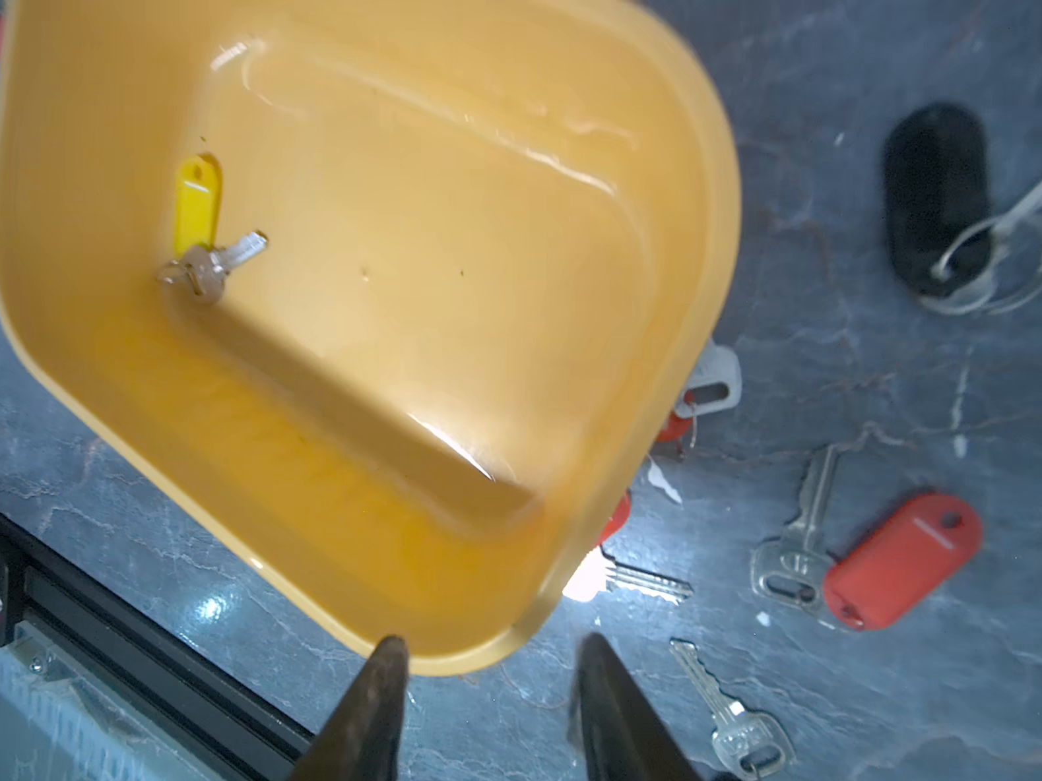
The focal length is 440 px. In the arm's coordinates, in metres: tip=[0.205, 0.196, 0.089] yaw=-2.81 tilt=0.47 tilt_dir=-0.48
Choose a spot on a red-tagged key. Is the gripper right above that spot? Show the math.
Red-tagged key: pixel (925, 542)
Where the gripper would land: (528, 579)
Gap right in the image ~ 0.111 m
Gap up in the image ~ 0.003 m
Image right, in the arm's axes = (cos(yaw), sin(yaw)) = (cos(-2.81), sin(-2.81)) = (-0.946, -0.326)
Image up, in the arm's axes = (-sin(yaw), cos(yaw)) = (0.326, -0.946)
Move = gap right * image right + gap up * image up = 0.111 * (-0.946, -0.326) + 0.003 * (0.326, -0.946) = (-0.104, -0.039) m
Goal = tip + move = (0.205, 0.196) + (-0.104, -0.039) = (0.101, 0.157) m
Length of the move = sqrt((-0.104)**2 + (-0.039)**2) = 0.111 m
Lined up (within 0.02 m)? 0.111 >= 0.02, so no
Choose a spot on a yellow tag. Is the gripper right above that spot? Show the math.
Yellow tag: pixel (199, 169)
Where the gripper would land: (528, 579)
Gap right in the image ~ -0.172 m
Gap up in the image ~ 0.131 m
Image right, in the arm's axes = (cos(yaw), sin(yaw)) = (cos(-2.81), sin(-2.81)) = (-0.946, -0.326)
Image up, in the arm's axes = (-sin(yaw), cos(yaw)) = (0.326, -0.946)
Move = gap right * image right + gap up * image up = -0.172 * (-0.946, -0.326) + 0.131 * (0.326, -0.946) = (0.205, -0.068) m
Goal = tip + move = (0.205, 0.196) + (0.205, -0.068) = (0.410, 0.128) m
Length of the move = sqrt(0.205**2 + (-0.068)**2) = 0.216 m
Lined up (within 0.02 m)? 0.216 >= 0.02, so no
